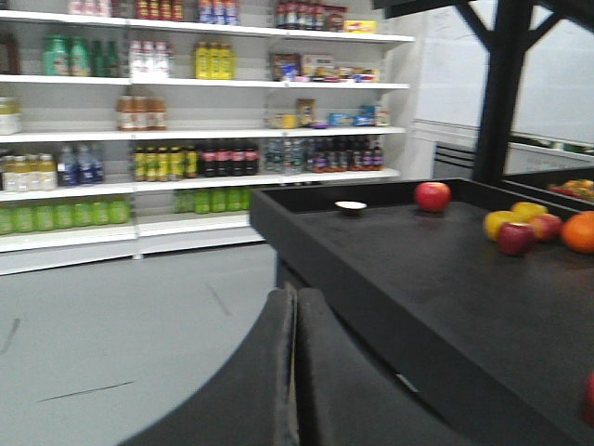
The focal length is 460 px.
Prompt: Determine the distance from pixel (140, 172) to pixel (370, 116). Use metres. Answer in JSON.
Response: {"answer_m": 1.58}

Prompt: Pixel (565, 141): less than 0.94 m from camera? Answer in JSON.
Response: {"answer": false}

Prompt: How distant is pixel (69, 217) from pixel (351, 94), in metres? Answer in JSON.
Response: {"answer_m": 2.02}

Prompt: Verify: pixel (370, 116) has smaller depth from the camera than pixel (69, 217). Answer in JSON.
Response: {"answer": false}

